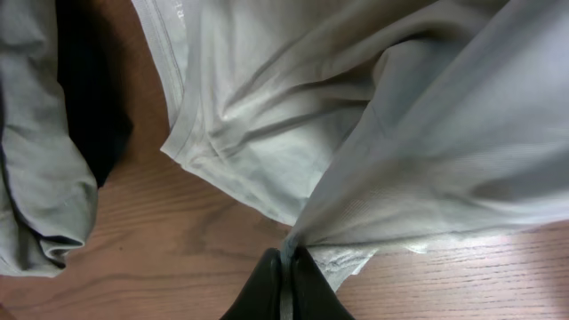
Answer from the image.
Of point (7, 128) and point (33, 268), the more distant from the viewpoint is point (33, 268).
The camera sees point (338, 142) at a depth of 198 millimeters.
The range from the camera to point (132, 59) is 222 millimeters.
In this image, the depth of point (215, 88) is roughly 209 millimeters.
